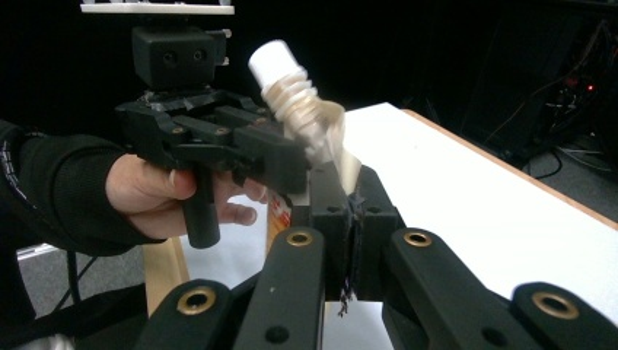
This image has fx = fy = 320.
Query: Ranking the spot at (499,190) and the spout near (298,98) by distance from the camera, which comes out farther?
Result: The spot at (499,190)
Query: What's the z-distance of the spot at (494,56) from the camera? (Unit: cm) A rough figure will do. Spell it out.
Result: One hundred thirty-five centimetres
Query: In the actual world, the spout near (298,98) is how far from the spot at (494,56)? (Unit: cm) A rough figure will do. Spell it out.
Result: One hundred fifty-four centimetres
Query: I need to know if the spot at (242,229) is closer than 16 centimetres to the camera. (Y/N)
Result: N
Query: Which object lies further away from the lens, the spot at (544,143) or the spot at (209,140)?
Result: The spot at (544,143)
